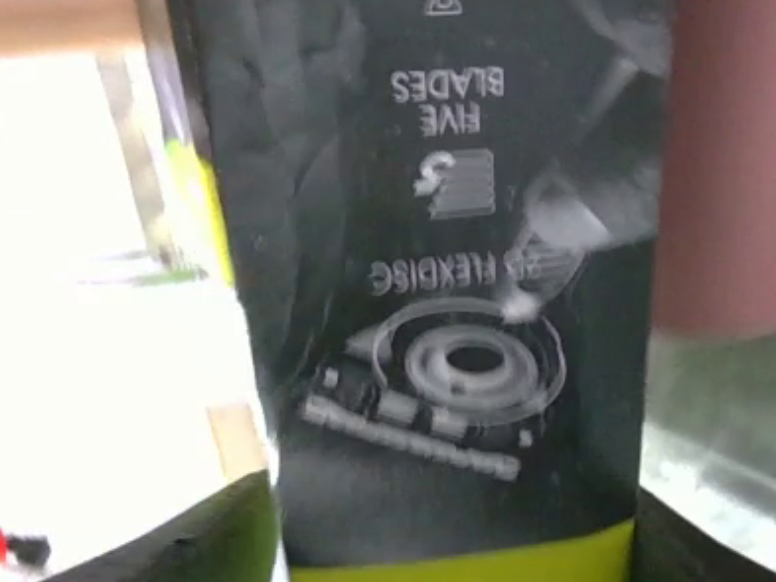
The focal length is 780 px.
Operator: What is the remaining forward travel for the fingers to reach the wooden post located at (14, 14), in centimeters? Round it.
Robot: 24 centimeters
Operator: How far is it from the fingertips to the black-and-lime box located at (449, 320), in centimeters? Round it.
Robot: 6 centimeters
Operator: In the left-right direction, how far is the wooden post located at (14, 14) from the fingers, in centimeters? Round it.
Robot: Left 18 centimeters
